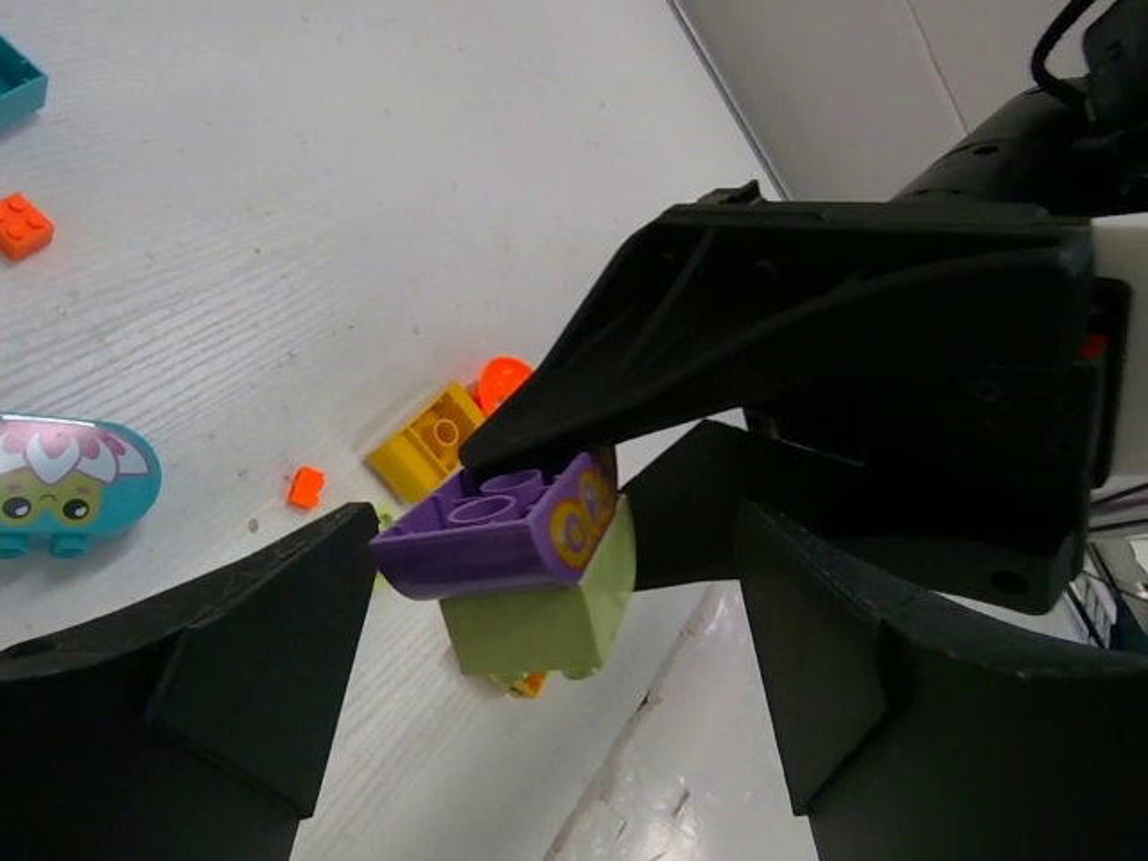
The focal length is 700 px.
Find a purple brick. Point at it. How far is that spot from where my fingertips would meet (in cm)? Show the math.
Where the fingertips would meet: at (551, 517), depth ~ 14.9 cm
Purple brick: at (524, 530), depth ~ 12.1 cm
Forward = object depth - fingertip depth = 12.1 - 14.9 = -2.8 cm
Right of the fingertips ~ -0.4 cm
Down from the fingertips ~ -0.1 cm
Straight-line distance = sqrt(forward**2 + right**2 + down**2) = sqrt((-2.8)**2 + (-0.4)**2 + (-0.1)**2) = 2.8 cm
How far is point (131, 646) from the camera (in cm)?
7.5
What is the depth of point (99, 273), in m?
0.275
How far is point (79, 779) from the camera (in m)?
0.063
